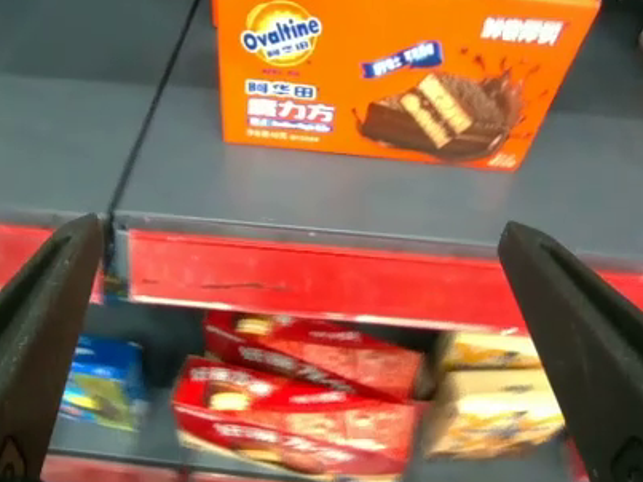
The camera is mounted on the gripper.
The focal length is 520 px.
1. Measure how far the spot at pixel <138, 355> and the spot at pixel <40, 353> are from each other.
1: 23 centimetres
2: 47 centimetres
2
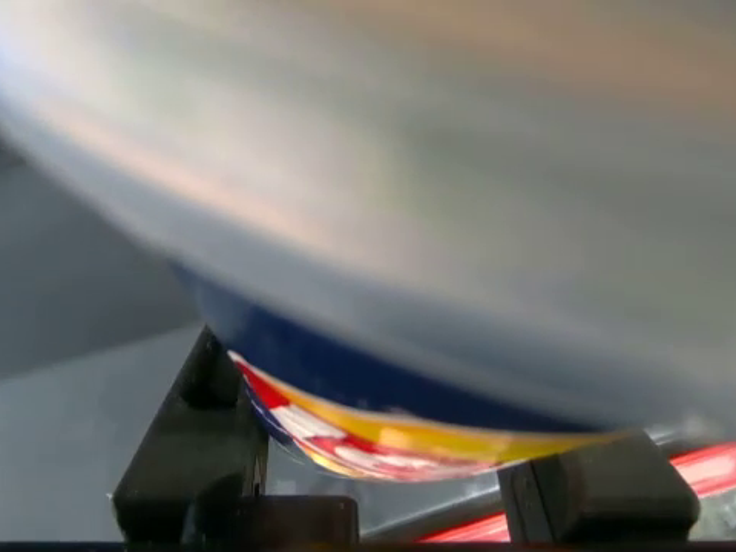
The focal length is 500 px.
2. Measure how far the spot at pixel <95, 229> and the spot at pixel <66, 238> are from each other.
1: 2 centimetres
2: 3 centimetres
1
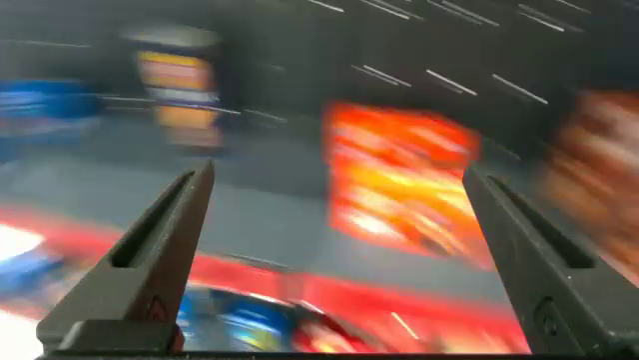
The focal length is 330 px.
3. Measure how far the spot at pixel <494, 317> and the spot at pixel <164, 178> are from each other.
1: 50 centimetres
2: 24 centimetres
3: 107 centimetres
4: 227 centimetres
1
